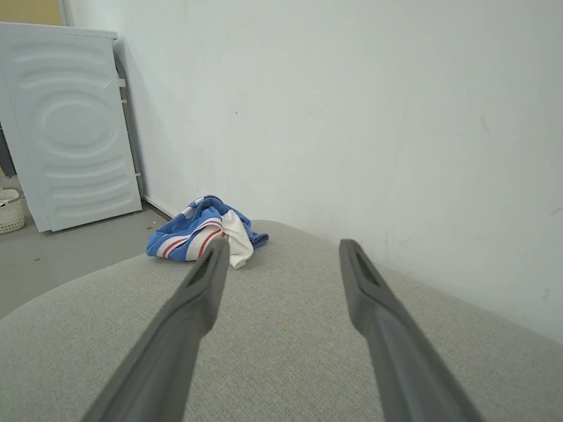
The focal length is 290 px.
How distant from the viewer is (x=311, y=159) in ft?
2.30

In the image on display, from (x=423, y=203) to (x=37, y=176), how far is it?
5.222 feet

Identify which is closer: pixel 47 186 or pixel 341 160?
pixel 341 160

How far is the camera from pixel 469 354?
301mm

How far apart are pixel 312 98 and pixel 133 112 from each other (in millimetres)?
1270

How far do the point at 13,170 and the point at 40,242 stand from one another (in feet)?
1.17

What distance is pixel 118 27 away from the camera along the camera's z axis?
4.514ft

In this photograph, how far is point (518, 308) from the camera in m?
0.45

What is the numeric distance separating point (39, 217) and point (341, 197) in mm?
1469

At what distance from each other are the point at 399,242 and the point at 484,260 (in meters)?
0.15

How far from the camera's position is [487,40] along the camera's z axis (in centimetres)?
39.3

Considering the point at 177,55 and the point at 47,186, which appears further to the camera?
the point at 47,186

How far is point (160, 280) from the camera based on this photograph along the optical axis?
0.42 meters

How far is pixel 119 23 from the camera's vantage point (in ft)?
4.44

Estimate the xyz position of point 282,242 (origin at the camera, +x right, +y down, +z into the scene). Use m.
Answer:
(0.000, 0.060, 0.543)

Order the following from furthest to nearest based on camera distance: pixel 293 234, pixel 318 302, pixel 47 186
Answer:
pixel 47 186 → pixel 293 234 → pixel 318 302

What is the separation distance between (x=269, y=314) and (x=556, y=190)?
1.382 feet

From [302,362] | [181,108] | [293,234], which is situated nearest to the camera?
[302,362]

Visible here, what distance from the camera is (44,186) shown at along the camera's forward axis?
1339 millimetres

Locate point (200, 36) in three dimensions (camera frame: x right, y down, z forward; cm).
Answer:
(-25.6, -54.7, 90.0)

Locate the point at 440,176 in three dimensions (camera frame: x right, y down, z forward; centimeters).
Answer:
(27.2, -5.9, 49.2)

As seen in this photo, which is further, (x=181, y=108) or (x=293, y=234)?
(x=181, y=108)

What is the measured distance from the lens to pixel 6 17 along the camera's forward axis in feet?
5.41
